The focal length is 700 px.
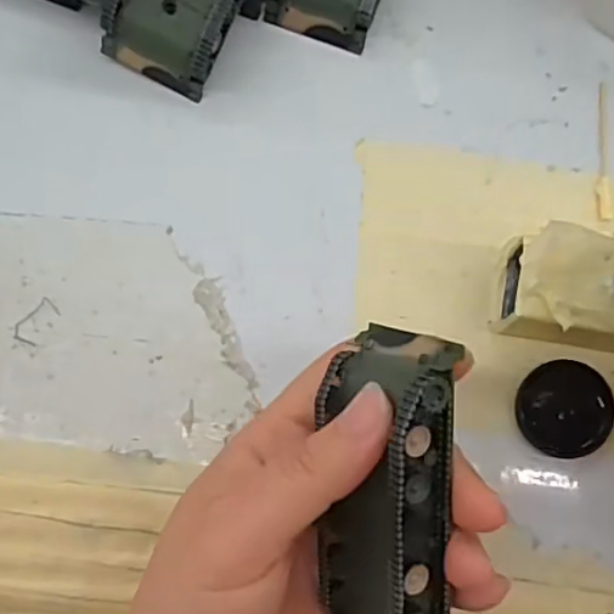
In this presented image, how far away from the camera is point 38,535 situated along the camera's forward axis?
24.9cm

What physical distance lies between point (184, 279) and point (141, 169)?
4.8 cm

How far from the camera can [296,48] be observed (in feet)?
0.974

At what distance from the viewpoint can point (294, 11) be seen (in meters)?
0.294

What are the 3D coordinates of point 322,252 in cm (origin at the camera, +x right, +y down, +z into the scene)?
(0.7, -2.1, 27.6)

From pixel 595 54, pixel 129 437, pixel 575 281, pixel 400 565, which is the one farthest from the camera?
pixel 595 54

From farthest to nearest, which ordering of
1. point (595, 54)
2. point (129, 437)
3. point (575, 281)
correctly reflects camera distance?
1. point (595, 54)
2. point (129, 437)
3. point (575, 281)

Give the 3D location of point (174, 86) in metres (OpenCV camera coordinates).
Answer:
(-0.052, -0.087, 0.289)

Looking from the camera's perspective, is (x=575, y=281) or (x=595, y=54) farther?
(x=595, y=54)

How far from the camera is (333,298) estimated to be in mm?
272

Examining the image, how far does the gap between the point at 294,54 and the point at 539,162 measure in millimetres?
110

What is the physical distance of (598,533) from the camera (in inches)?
9.89

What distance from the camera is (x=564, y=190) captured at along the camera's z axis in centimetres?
27.9

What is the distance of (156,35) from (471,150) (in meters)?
0.130

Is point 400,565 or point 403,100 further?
point 403,100

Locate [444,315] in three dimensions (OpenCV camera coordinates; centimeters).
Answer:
(5.4, 0.4, 26.9)

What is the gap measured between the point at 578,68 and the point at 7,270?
24.3 centimetres

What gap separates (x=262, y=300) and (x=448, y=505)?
12.2 cm

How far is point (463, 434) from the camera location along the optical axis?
259mm

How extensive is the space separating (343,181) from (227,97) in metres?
0.059

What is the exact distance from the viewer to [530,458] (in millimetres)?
257

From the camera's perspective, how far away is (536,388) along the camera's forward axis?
0.260m

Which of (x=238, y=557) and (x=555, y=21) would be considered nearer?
(x=238, y=557)
